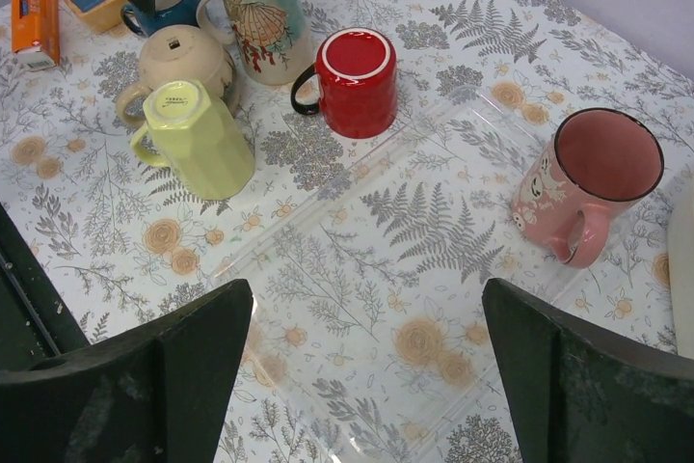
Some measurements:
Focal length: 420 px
Which way would you flick the beige mug near (x=182, y=55), right or left from the camera's view, to widen its gap to the red mug near (x=355, y=65)?
(1) left
(2) right
Answer:
(1)
Compared with the red mug near (x=355, y=65), which side edge of the frame is the beige mug near (x=182, y=55) farther from, left or right?
(1) left
(2) right
Answer:
(2)
